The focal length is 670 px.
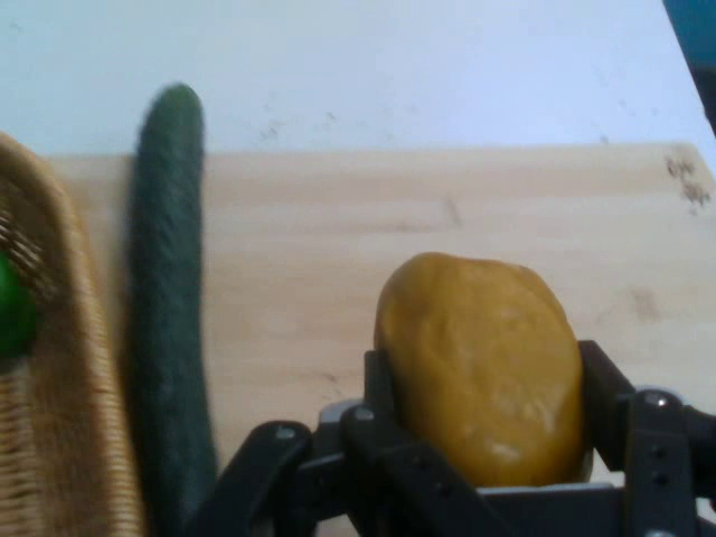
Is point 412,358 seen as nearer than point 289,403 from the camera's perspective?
Yes

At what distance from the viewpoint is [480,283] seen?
6.63 inches

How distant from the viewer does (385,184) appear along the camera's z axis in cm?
41.1

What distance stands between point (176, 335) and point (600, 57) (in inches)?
15.15

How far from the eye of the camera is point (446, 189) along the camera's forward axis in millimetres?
412

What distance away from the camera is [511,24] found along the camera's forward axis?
53.0 cm

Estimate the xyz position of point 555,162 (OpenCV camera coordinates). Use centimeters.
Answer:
(12.6, -6.7, 43.4)

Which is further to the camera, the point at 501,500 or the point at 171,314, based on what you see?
the point at 171,314

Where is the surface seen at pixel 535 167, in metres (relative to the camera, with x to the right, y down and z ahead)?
(0.112, -0.064, 0.431)

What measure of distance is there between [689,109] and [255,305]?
0.344 m

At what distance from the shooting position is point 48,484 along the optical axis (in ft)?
0.922

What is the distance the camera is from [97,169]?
398 mm

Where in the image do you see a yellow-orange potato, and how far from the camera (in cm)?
[482,365], 15.0 cm

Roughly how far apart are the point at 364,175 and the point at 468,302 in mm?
260

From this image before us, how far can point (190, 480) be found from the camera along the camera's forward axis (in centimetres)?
27.0

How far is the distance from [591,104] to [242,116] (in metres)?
0.243

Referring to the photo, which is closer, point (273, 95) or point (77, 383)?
point (77, 383)

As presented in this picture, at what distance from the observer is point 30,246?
319mm
